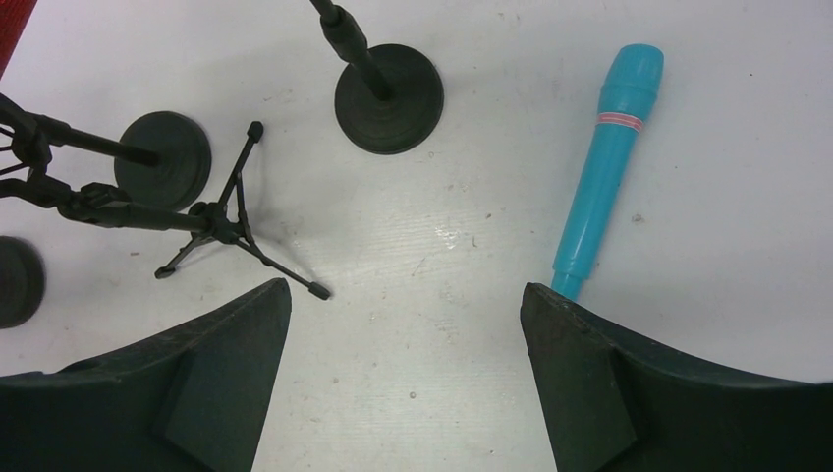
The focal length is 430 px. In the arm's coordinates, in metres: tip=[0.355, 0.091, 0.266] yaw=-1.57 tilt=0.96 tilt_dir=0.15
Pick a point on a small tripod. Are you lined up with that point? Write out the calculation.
Small tripod: pixel (231, 231)
Going straight down, the gripper lands at: (466, 275)
Gap right in the image ≈ -0.213 m
Gap up in the image ≈ 0.039 m
Image right, in the arm's axes = (cos(yaw), sin(yaw)) = (cos(-1.57), sin(-1.57)) = (0.001, -1.000)
Image up, in the arm's axes = (-sin(yaw), cos(yaw)) = (1.000, 0.001)
Move = gap right × image right + gap up × image up = -0.213 × (0.001, -1.000) + 0.039 × (1.000, 0.001) = (0.039, 0.213) m
Target = tip + move = (0.355, 0.091) + (0.039, 0.213) = (0.394, 0.304) m
Length of the move = √(0.039² + 0.213²) = 0.217 m
Lined up (within 0.02 m)? 0.217 ≥ 0.02, so no
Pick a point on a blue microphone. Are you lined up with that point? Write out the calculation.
Blue microphone: pixel (606, 162)
Going straight down, the gripper lands at: (466, 275)
Gap right in the image ≈ 0.120 m
Gap up in the image ≈ 0.095 m
Image right, in the arm's axes = (cos(yaw), sin(yaw)) = (cos(-1.57), sin(-1.57)) = (0.001, -1.000)
Image up, in the arm's axes = (-sin(yaw), cos(yaw)) = (1.000, 0.001)
Move = gap right × image right + gap up × image up = 0.120 × (0.001, -1.000) + 0.095 × (1.000, 0.001) = (0.095, -0.120) m
Target = tip + move = (0.355, 0.091) + (0.095, -0.120) = (0.450, -0.029) m
Length of the move = √(0.095² + (-0.120)²) = 0.153 m
Lined up (within 0.02 m)? 0.153 ≥ 0.02, so no
